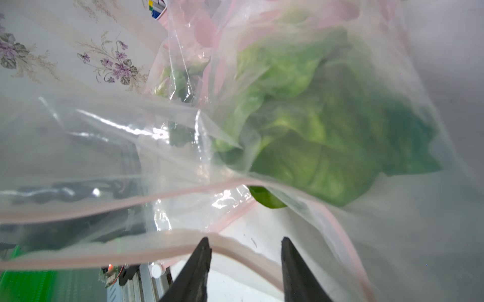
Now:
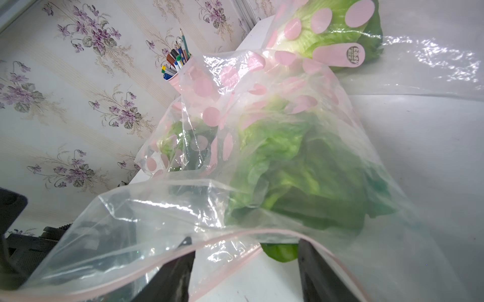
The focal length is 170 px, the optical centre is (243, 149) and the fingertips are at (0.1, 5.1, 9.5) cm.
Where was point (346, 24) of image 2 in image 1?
out of view
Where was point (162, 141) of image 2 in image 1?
[156, 88]
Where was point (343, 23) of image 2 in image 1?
out of view
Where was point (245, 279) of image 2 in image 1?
[252, 222]
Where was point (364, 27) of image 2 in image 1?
out of view
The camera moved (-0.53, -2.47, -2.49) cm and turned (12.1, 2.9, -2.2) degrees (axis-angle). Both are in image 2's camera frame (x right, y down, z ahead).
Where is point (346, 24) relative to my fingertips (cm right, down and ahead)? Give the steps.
In image 1: out of view, so can't triangulate
Depth ≈ 18.9 cm
Right of the camera ≈ 11.5 cm
Down from the camera ≈ -13.1 cm
From the fingertips = (right, down, depth) - fingertips = (11.5, -13.1, 18.9) - (0.1, 5.1, 9.5) = (11.4, -18.2, 9.4) cm
Between the fingers? no
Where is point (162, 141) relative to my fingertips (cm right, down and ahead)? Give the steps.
In image 1: (156, 88)
Lens distortion: small, but non-square pixels can throw off triangulation
Depth ≈ 29.7 cm
Right of the camera ≈ -14.3 cm
Down from the camera ≈ -1.3 cm
From the fingertips = (right, down, depth) - fingertips = (-14.3, -1.3, 29.7) - (0.1, 5.1, 9.5) = (-14.4, -6.4, 20.2) cm
Between the fingers? no
